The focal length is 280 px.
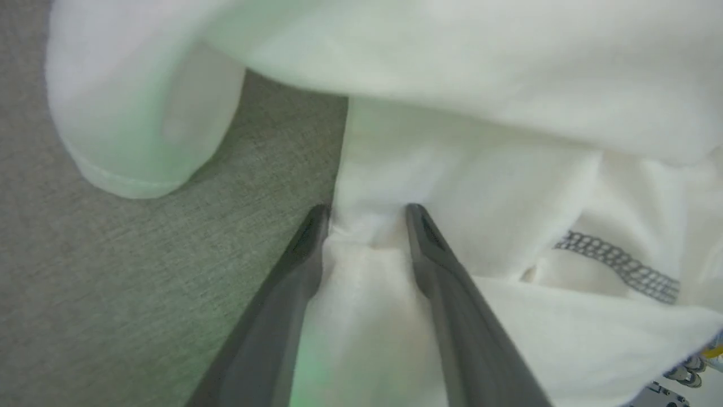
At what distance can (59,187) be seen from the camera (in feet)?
0.26

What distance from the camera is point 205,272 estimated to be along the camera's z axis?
0.281ft

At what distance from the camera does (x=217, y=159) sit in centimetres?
8.9

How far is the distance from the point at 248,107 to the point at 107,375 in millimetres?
93

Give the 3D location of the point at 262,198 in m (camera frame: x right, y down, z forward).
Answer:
(-0.032, 0.001, 0.090)

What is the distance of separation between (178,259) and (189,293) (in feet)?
0.04

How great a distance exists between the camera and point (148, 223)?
8.4 cm

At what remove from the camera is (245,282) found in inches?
3.46

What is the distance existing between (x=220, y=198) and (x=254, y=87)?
39 millimetres

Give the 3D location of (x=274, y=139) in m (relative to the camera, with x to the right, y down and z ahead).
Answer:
(-0.029, -0.018, 0.092)

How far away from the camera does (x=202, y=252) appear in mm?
86

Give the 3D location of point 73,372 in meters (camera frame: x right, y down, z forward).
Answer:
(-0.085, 0.053, 0.075)

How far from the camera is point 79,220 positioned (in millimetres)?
80

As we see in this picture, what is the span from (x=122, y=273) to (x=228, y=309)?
0.03m

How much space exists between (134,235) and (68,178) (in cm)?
2.6

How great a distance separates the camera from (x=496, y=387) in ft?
0.17

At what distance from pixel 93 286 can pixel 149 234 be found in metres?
0.02

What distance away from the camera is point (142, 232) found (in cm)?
8.3
